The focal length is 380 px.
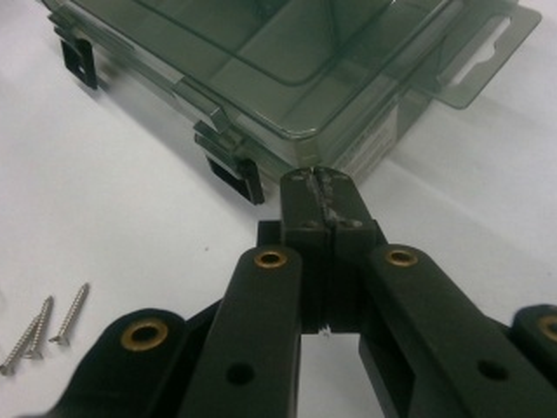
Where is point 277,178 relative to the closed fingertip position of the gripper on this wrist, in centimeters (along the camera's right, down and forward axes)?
(-1.1, -1.7, 1.4)

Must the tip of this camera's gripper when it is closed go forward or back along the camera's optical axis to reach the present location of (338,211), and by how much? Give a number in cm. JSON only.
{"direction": "back", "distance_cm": 2.8}

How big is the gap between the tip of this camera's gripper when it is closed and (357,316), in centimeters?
3.5

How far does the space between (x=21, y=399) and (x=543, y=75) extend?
0.231 metres

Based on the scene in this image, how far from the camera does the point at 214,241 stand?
14.6cm

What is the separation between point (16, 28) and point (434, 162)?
0.918ft

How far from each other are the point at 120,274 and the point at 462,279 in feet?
0.412

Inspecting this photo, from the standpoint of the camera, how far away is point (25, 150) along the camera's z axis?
0.199 metres

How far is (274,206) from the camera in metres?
0.146

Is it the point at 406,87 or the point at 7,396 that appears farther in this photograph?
the point at 7,396

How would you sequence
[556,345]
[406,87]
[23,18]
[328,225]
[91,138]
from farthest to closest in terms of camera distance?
[23,18] > [91,138] > [406,87] > [328,225] > [556,345]

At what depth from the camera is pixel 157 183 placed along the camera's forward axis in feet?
0.544

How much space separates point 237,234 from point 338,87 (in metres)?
0.076

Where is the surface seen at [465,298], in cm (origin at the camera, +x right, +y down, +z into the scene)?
(3.2, 1.5, 6.3)

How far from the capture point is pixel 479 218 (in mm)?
126

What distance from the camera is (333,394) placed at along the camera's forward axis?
0.114 m

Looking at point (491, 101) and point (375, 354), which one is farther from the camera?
point (491, 101)

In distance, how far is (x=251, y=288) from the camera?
6.7 cm

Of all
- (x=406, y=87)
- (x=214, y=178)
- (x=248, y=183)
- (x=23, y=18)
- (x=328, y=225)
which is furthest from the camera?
(x=23, y=18)

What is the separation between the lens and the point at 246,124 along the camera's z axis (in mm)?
111

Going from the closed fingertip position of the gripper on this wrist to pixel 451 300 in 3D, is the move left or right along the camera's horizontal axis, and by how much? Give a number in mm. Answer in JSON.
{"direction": "right", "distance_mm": 18}

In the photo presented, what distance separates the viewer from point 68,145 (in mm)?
192

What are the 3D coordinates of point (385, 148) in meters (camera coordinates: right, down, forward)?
(0.039, -0.022, 0.137)

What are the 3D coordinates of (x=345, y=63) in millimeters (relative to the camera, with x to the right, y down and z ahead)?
(29, -64, 165)

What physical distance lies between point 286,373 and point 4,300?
6.43 inches

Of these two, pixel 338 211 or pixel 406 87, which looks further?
pixel 406 87

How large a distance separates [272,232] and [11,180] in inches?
6.69
